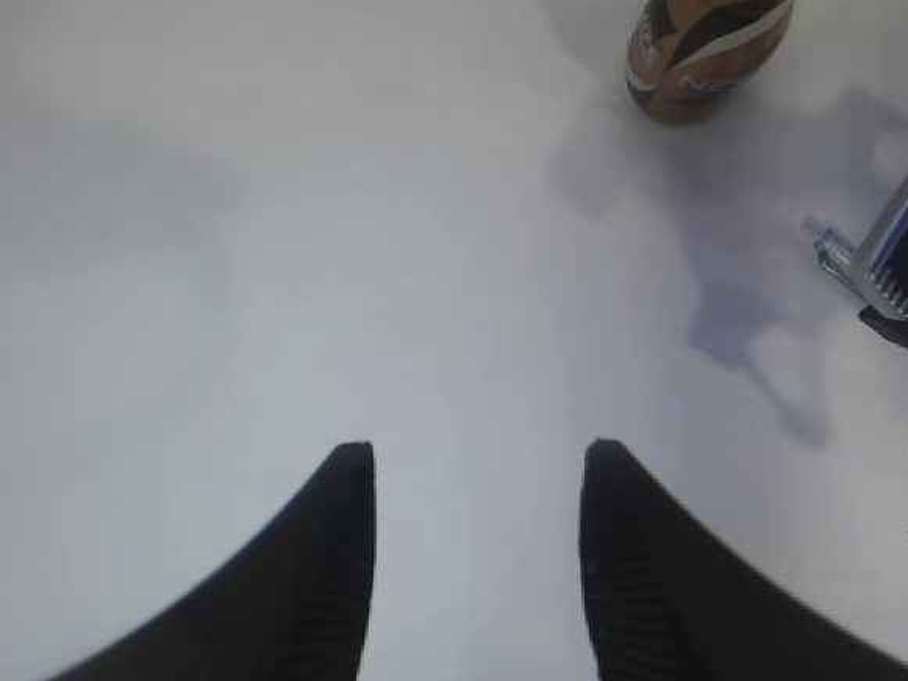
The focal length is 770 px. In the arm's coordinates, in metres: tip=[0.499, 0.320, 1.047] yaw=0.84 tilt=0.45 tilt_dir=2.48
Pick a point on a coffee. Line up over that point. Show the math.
Coffee: pixel (710, 32)
Spot straight below the gripper: (485, 400)
Offset right in the image ≈ 0.085 m
Offset up in the image ≈ 0.148 m
Image right, in the arm's axes = (cos(yaw), sin(yaw)) = (cos(0.84), sin(0.84)) = (0.667, 0.745)
Image up, in the arm's axes = (-sin(yaw), cos(yaw)) = (-0.745, 0.667)
Move = offset right × image right + offset up × image up = 0.085 × (0.667, 0.745) + 0.148 × (-0.745, 0.667) = (-0.054, 0.162) m
Goal = tip + move = (0.499, 0.320) + (-0.054, 0.162) = (0.445, 0.482) m
Distance to move = √((-0.054)² + 0.162²) = 0.171 m
Lined up before moving (within 0.02 m)? 0.171 ≥ 0.02, so no
